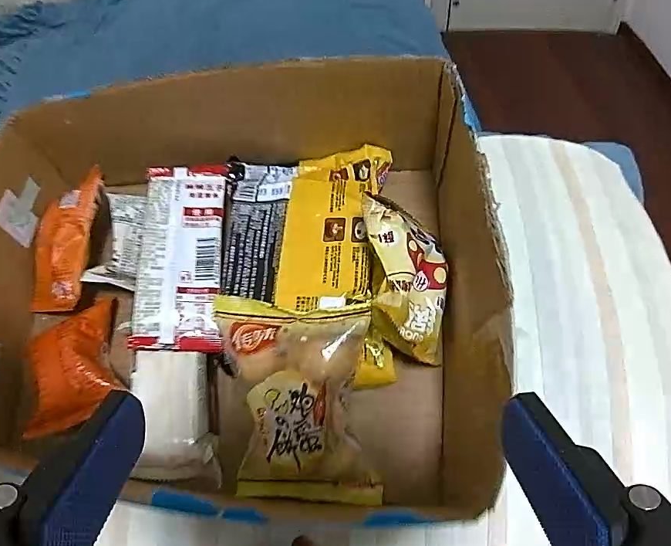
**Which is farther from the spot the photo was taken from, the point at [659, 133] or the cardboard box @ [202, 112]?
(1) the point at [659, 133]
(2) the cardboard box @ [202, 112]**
(1)

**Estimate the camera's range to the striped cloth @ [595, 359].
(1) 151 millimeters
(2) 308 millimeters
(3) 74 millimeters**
(2)

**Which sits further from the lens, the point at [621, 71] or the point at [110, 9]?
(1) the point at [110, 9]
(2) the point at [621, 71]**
(2)

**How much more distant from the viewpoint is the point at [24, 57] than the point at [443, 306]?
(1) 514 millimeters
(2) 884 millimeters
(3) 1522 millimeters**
(2)

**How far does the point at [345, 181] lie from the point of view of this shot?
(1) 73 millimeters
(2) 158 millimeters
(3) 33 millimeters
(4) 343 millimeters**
(4)

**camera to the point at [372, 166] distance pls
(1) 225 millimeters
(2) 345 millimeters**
(2)

